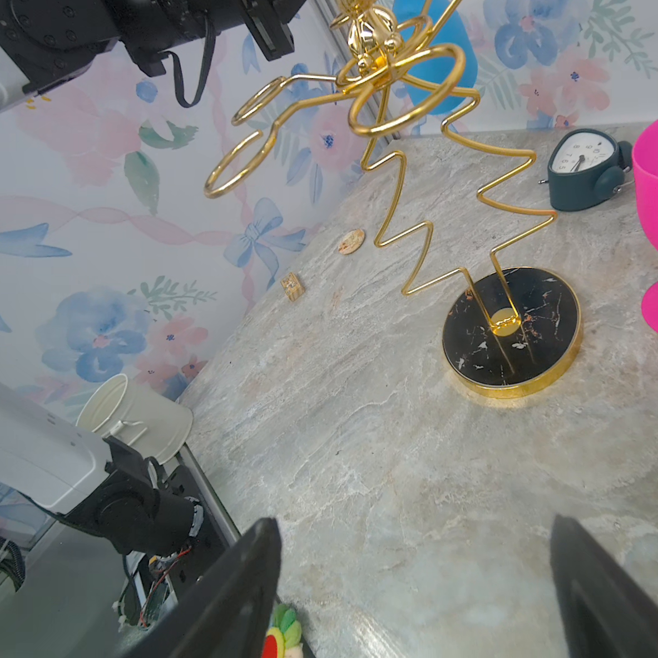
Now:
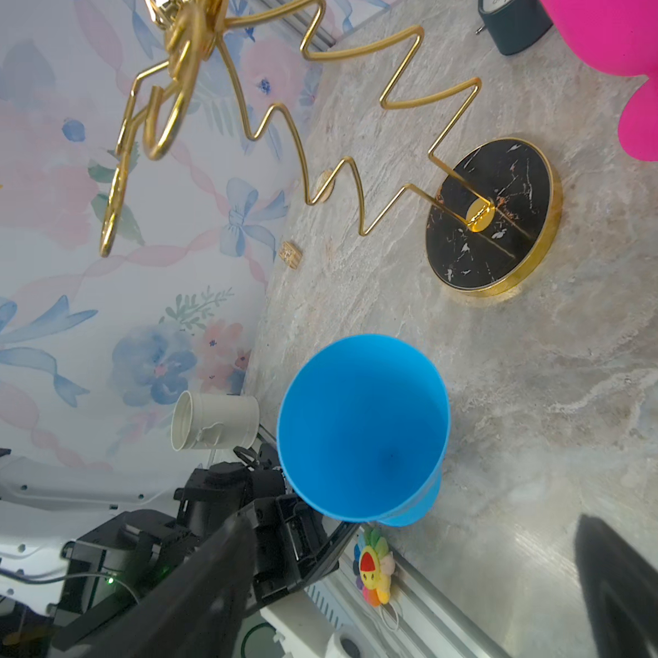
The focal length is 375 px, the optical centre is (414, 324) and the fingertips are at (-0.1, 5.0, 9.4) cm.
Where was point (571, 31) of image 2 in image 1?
[652, 210]
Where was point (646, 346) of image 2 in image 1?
[640, 496]
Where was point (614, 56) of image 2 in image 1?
out of view
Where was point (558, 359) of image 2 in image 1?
[550, 480]
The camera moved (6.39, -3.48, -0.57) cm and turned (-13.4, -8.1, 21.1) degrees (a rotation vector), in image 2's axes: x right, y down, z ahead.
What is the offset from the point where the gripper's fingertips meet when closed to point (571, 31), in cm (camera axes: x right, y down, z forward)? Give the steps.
In image 1: (652, 210)
Lens distortion: small
With the camera's turn undone = (652, 210) rotated by (13.4, 8.1, -21.1) degrees = (684, -29)
Shift in x = 684 - 571 = 113 px
Pixels from centre = 684 - 414 = 270 px
Depth = (focal length × move right - pixels from centre × move ahead) / shift = (375 × 6.39 - 270 × (-0.57)) / 113 = (2396.25 - (-153.9)) / 113 = 2550.15 / 113 = 22.6 cm
Right of the camera ≈ 9.6 cm
Down from the camera ≈ -16.6 cm
Offset = (right, down, depth) - fingertips = (9.6, -16.6, 22.6) - (-0.1, 5.0, 9.4) = (9.7, -21.6, 13.2) cm
If I closed now, would that point be between the fingertips? no
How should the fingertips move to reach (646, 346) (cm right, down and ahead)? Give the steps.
In image 1: (640, 496)
Lens distortion: small
With the camera's turn undone = (640, 496) rotated by (13.4, 8.1, -21.1) degrees = (739, 308)
Shift in x = 739 - 646 = 93 px
Pixels from centre = 739 - 414 = 325 px
Depth = (focal length × move right - pixels from centre × move ahead) / shift = (375 × 6.39 - 325 × (-0.57)) / 93 = (2396.25 - (-185.25)) / 93 = 2581.5 / 93 = 27.8 cm
Right of the camera ≈ 17.4 cm
Down from the camera ≈ 1.5 cm
Offset = (right, down, depth) - fingertips = (17.4, 1.5, 27.8) - (-0.1, 5.0, 9.4) = (17.5, -3.5, 18.4) cm
If I closed now, would that point be between the fingertips? no
